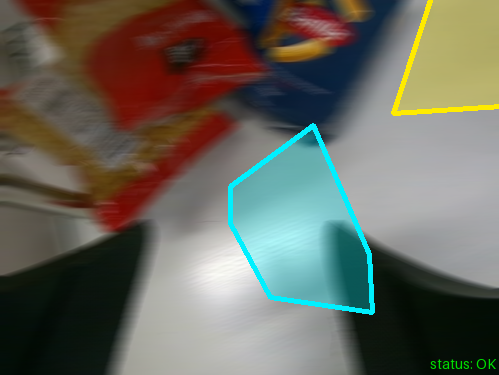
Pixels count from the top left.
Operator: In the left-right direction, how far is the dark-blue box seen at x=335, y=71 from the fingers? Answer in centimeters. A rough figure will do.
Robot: Right by 9 centimetres
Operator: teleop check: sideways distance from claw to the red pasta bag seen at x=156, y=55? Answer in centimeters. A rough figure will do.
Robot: Left by 8 centimetres
